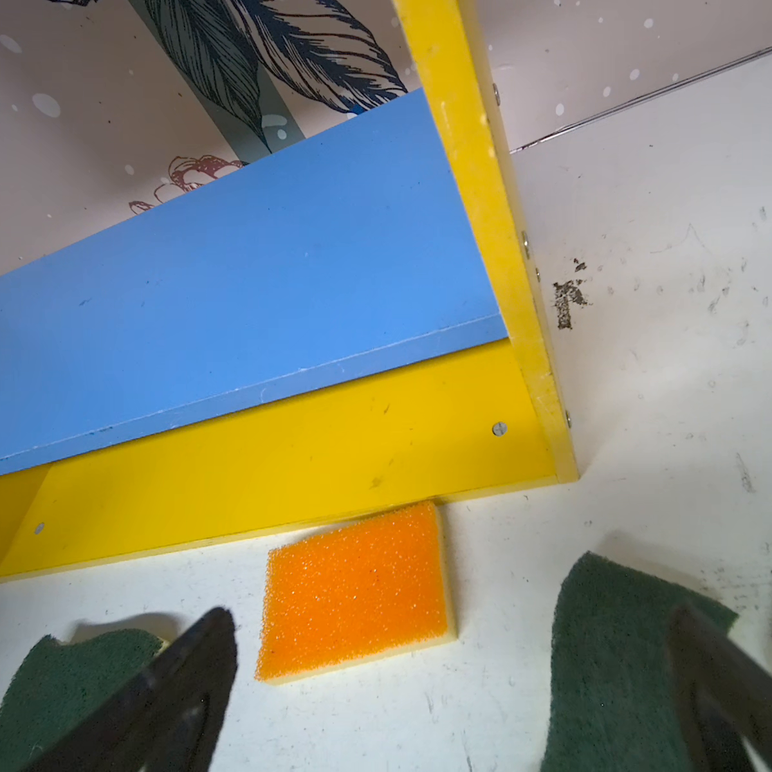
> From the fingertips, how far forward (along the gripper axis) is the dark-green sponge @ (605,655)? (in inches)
roughly 2.3 inches
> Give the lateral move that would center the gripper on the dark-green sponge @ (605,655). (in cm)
right by 6.7 centimetres
